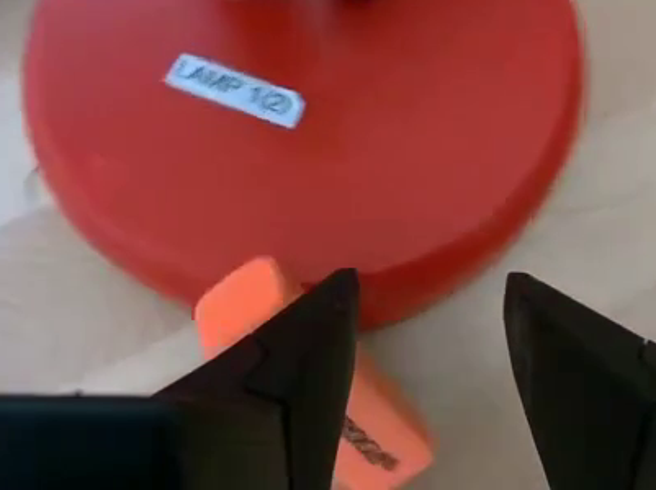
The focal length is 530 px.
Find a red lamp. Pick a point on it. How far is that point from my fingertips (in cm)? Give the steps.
Where the fingertips would meet: at (428, 294), depth ≈ 11.0 cm
Red lamp: at (310, 82), depth ≈ 12.6 cm
Forward = object depth − fingertip depth = 12.6 − 11.0 = 1.6 cm
Right of the fingertips ≈ -2.7 cm
Down from the fingertips ≈ -4.7 cm
Distance = √(forward² + right² + down²) = √(1.6² + (-2.7)² + (-4.7)²) = 5.7 cm
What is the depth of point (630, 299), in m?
0.14
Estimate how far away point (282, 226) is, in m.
0.12
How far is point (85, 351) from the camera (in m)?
0.13
